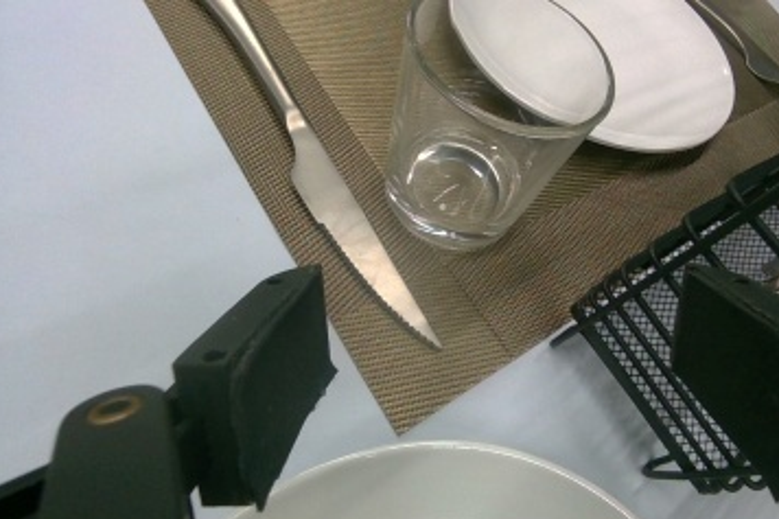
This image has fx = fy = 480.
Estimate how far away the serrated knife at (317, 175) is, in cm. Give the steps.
Actual size ~ 2.0 cm
Opposite edges: (295, 189), (333, 167)
Size in the image = sqrt((333 - 295)**2 + (189 - 167)**2) = 44 px
Depth = focal length * actual size / size in the image = 480 * 2.0 / 44 = 21.8 cm
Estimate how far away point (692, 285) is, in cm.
9.2
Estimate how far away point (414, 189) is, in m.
0.187
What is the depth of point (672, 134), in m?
0.275
